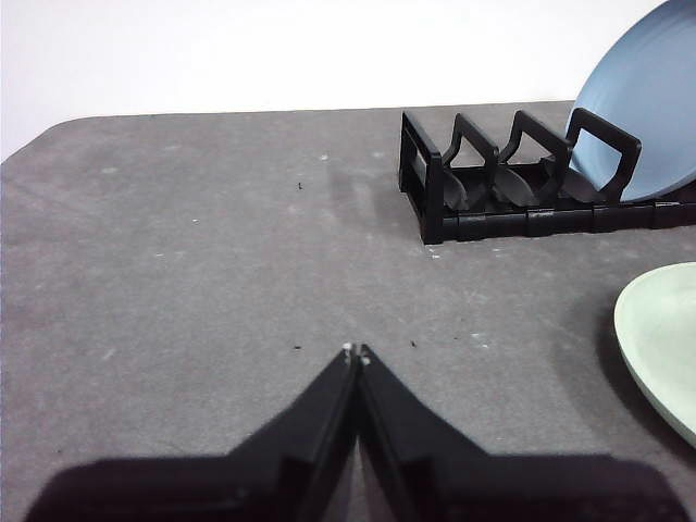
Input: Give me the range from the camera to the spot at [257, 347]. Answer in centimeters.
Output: 31.0 centimeters
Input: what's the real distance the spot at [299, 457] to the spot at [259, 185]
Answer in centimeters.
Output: 46.2 centimeters
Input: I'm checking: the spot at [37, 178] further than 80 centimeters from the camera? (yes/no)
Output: no
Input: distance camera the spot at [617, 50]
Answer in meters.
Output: 0.488 meters
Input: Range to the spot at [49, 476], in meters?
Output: 0.237 meters
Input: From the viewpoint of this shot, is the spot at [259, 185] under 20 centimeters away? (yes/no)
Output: no
